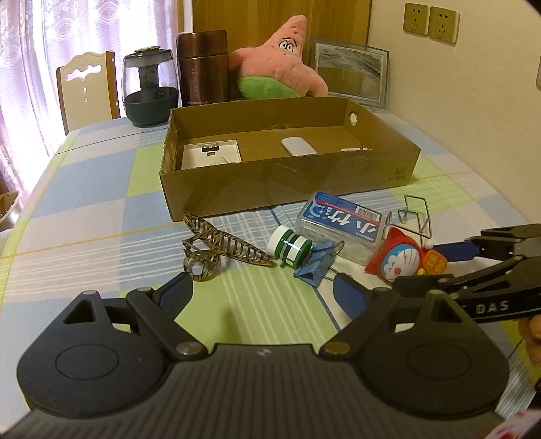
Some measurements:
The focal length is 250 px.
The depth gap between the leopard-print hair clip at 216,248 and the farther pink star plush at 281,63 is 9in.
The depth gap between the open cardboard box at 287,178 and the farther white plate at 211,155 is 4in.
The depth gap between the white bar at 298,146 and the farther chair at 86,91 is 18in.
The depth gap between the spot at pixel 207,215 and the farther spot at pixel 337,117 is 8in.
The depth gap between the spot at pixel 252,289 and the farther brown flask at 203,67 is 9in.
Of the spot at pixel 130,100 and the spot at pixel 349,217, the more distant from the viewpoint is the spot at pixel 130,100.
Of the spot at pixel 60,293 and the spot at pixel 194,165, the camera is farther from the spot at pixel 194,165.
